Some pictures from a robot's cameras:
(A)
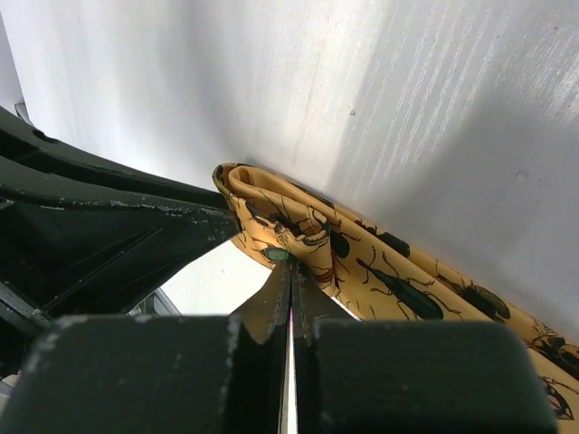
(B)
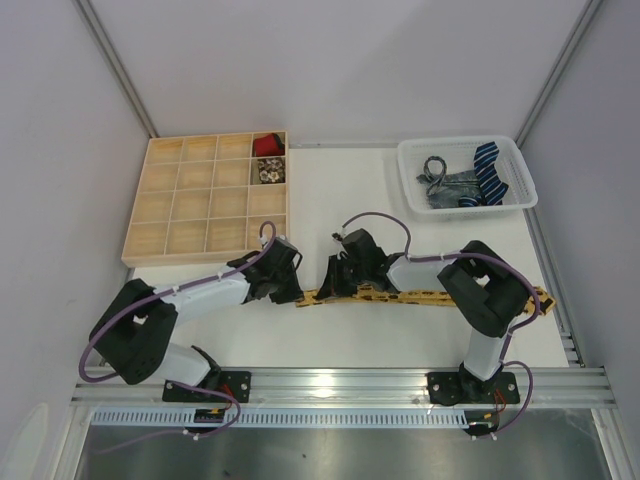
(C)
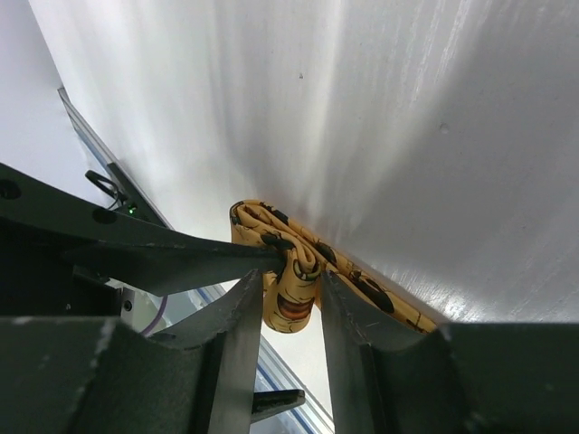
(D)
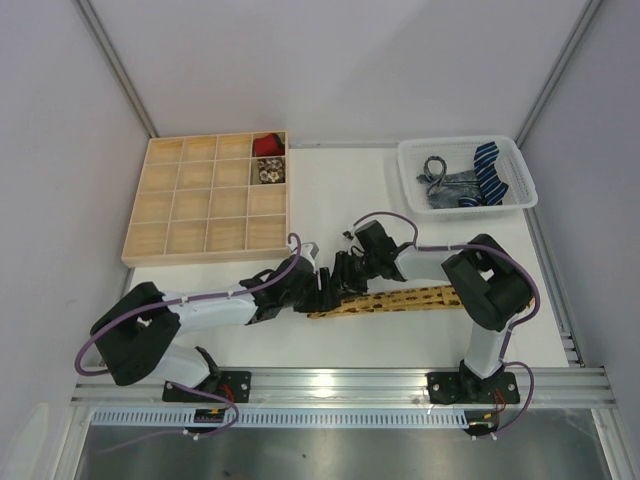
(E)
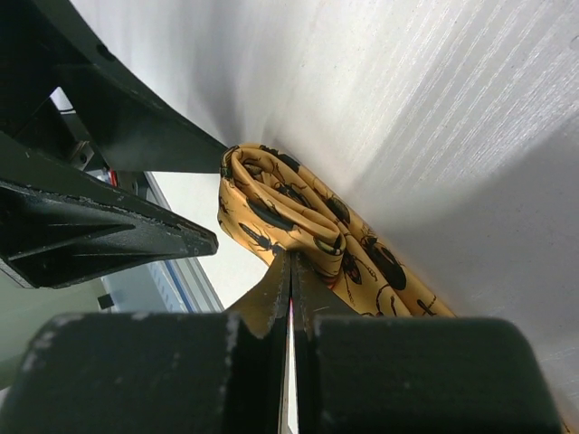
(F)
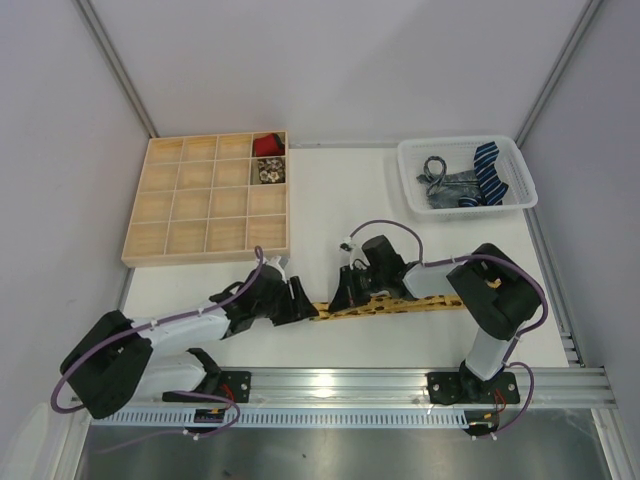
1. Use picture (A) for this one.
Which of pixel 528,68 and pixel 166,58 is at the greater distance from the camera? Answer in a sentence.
Of pixel 528,68 and pixel 166,58, the one with the larger depth is pixel 166,58.
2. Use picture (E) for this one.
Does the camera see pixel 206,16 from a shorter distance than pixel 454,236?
Nope.
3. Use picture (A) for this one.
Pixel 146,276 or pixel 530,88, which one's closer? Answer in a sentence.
Depth-wise, of pixel 530,88 and pixel 146,276, the nearer is pixel 530,88.
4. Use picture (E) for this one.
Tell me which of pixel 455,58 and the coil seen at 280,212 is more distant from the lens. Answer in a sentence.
Of pixel 455,58 and the coil seen at 280,212, the more remote from the camera is the coil seen at 280,212.
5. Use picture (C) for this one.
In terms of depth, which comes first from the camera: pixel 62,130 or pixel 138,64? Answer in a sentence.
Between pixel 62,130 and pixel 138,64, the one that comes first in depth is pixel 138,64.
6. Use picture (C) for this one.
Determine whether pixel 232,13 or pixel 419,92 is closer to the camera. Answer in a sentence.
Comparing pixel 232,13 and pixel 419,92, the smaller distance from the camera belongs to pixel 419,92.
